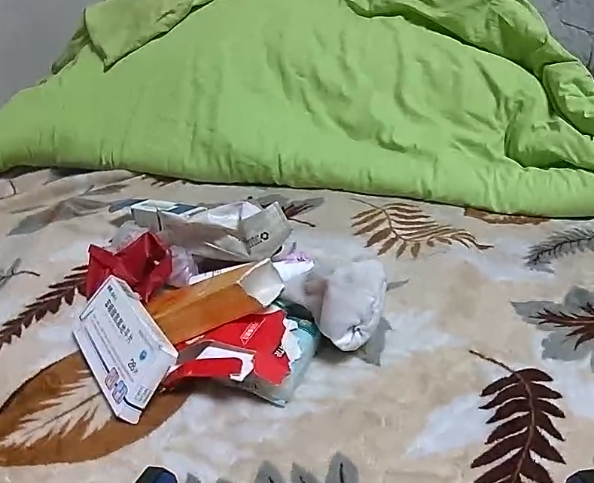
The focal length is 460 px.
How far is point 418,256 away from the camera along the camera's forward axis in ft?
1.398

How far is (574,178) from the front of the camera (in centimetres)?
56.6

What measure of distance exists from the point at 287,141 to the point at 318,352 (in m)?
0.381

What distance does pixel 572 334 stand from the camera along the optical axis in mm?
328

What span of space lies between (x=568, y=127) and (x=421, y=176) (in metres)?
0.260

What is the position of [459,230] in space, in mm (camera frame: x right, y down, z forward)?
(172, -16, 474)

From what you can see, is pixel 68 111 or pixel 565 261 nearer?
pixel 565 261

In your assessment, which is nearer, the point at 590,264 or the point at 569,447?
the point at 569,447

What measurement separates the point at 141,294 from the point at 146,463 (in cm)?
16.3

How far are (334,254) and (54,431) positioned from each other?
29.1 cm

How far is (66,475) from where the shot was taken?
0.208m

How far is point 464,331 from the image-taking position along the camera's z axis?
0.328 meters

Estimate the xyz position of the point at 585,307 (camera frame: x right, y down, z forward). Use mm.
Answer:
(267, 52, 368)

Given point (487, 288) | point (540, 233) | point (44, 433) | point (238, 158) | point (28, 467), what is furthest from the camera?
point (238, 158)

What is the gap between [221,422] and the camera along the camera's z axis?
0.248 m

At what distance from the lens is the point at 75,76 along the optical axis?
69.2 cm

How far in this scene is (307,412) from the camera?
0.256 m

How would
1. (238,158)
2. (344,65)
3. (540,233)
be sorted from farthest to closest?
(344,65) > (238,158) > (540,233)

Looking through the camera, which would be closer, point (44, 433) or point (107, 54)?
point (44, 433)

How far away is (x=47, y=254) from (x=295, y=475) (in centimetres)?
35.3

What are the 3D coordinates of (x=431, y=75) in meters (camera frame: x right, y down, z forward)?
(0.199, -0.269, 0.677)

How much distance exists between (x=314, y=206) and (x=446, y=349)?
0.284m

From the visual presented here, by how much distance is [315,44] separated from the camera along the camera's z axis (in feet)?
2.298
